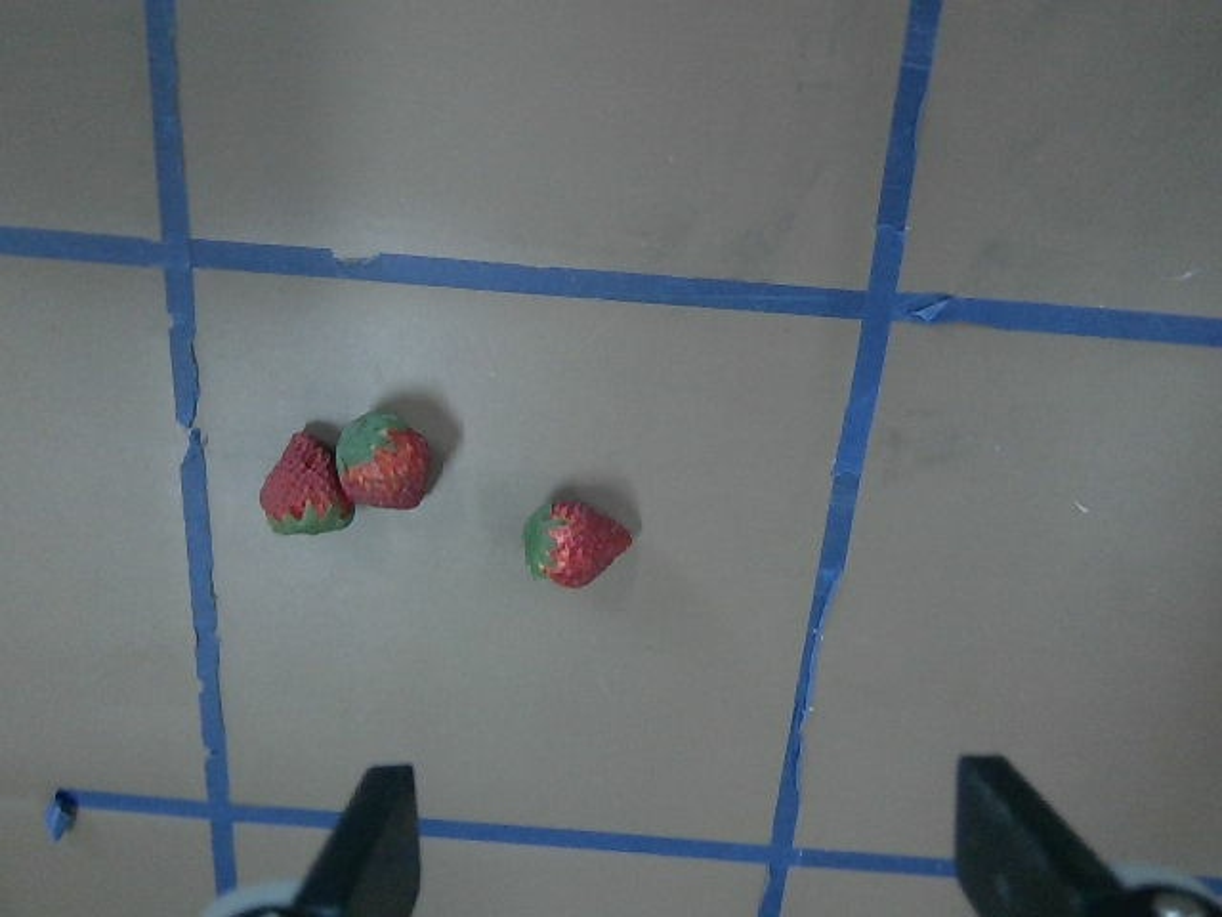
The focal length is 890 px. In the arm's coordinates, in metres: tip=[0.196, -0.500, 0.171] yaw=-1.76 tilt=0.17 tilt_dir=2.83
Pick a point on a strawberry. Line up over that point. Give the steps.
Strawberry: at (575, 543)
Where the gripper would land: (659, 492)
Error right in the image ≈ -0.031 m
Error up in the image ≈ -0.010 m
Image right, in the arm's axes = (cos(yaw), sin(yaw)) = (cos(-1.76), sin(-1.76)) = (-0.188, -0.982)
Image up, in the arm's axes = (-sin(yaw), cos(yaw)) = (0.982, -0.188)
Move = error right × image right + error up × image up = -0.031 × (-0.188, -0.982) + (-0.010) × (0.982, -0.188) = (-0.004, 0.032) m
New position = tip + move = (0.196, -0.500) + (-0.004, 0.032) = (0.192, -0.468) m
Distance to move = √((-0.004)² + 0.032²) = 0.032 m
Lined up before the move (within 0.02 m)? 0.032 ≥ 0.02, so no
